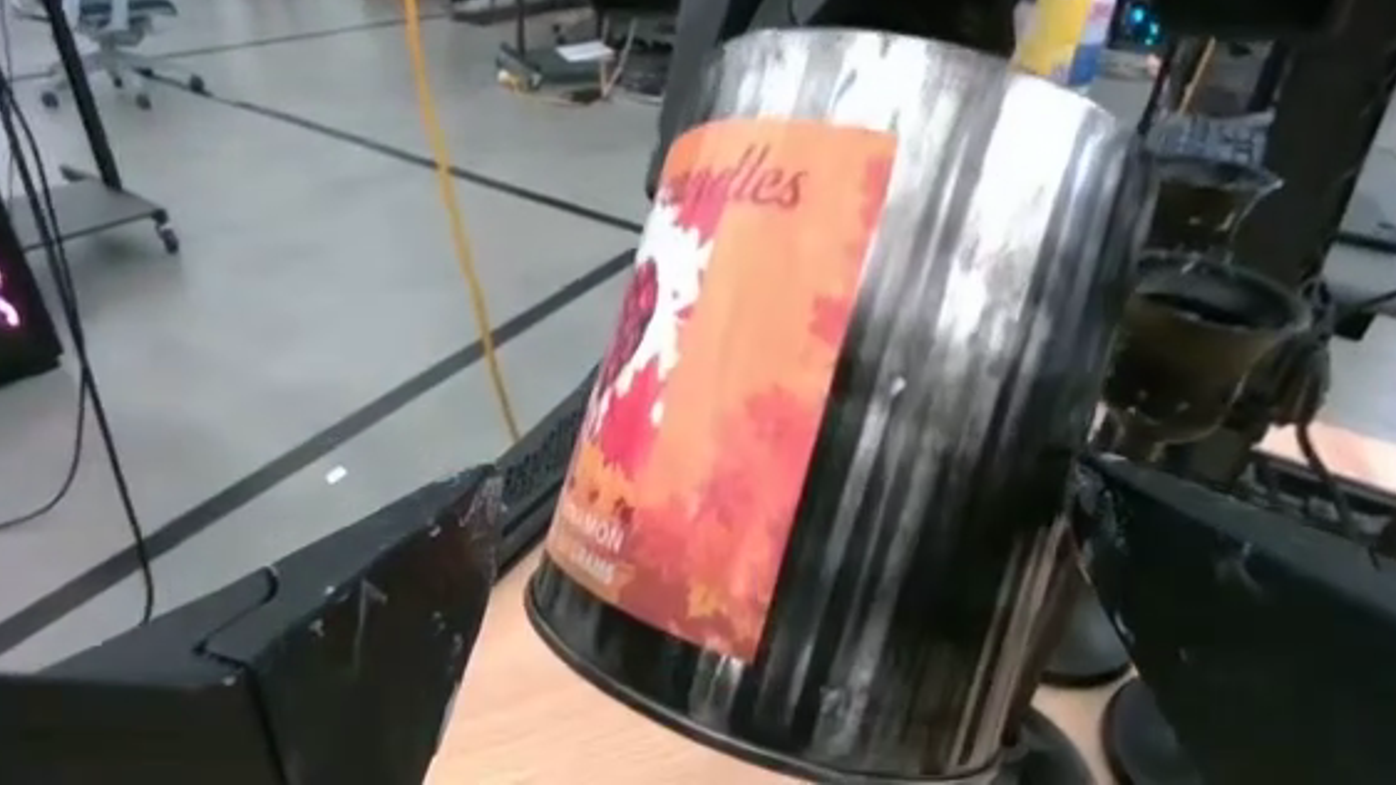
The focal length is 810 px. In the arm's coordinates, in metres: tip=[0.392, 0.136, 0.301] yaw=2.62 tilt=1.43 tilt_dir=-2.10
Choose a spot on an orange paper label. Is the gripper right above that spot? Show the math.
Orange paper label: pixel (706, 408)
Where the gripper would land: (778, 486)
Offset right in the picture ~ -0.010 m
Offset up in the picture ~ -0.006 m (as if seen from straight overhead; perspective puts the point's pixel above the landing spot)
Picture right, in the arm's axes = (cos(yaw), sin(yaw)) = (cos(2.62), sin(2.62)) = (-0.867, 0.498)
Picture up, in the arm's axes = (-sin(yaw), cos(yaw)) = (-0.498, -0.867)
Move = offset right * picture right + offset up * picture up = -0.010 * (-0.867, 0.498) + (-0.006) * (-0.498, -0.867) = (0.012, 0.000) m
Goal = tip + move = (0.392, 0.136) + (0.012, 0.000) = (0.404, 0.136) m
Distance to move = sqrt(0.012**2 + 0.000**2) = 0.012 m
Lined up (within 0.02 m)? 0.012 < 0.02, so yes
